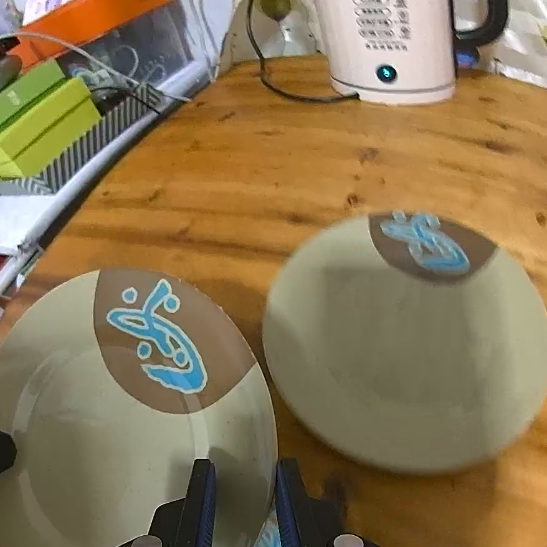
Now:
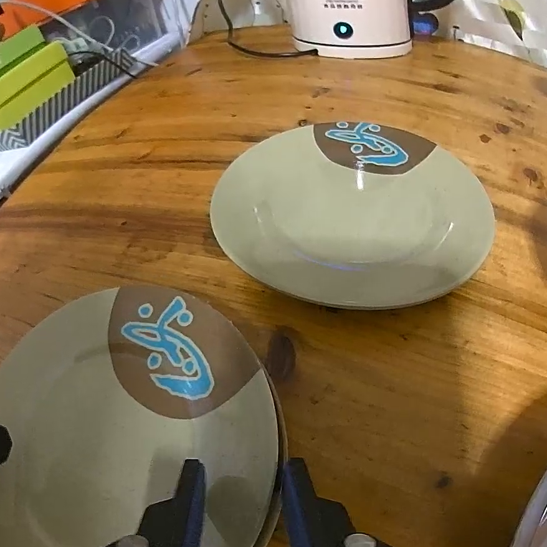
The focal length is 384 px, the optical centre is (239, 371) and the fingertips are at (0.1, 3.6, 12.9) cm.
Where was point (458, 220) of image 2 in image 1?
[520, 357]
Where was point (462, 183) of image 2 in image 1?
[524, 305]
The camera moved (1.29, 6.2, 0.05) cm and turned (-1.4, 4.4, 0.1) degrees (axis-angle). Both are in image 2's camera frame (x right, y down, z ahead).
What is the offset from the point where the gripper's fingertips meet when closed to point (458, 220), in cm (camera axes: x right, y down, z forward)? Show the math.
Same point in image 1: (520, 357)
Lens distortion: too large to triangulate
Estimated depth ≈ 15.9 cm
Right of the camera ≈ 11.0 cm
Down from the camera ≈ -7.6 cm
Offset = (right, down, depth) - fingertips = (11.0, -7.6, 15.9) - (0.1, 3.6, 12.9) = (10.9, -11.2, 3.0) cm
Is that point where the fingertips would close? no
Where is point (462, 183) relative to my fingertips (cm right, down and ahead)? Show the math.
Same point in image 1: (524, 305)
Lens distortion: too large to triangulate
Estimated depth ≈ 16.5 cm
Right of the camera ≈ 12.1 cm
Down from the camera ≈ -10.2 cm
Offset = (right, down, depth) - fingertips = (12.1, -10.2, 16.5) - (0.1, 3.6, 12.9) = (12.0, -13.8, 3.6) cm
Is that point where the fingertips would close? no
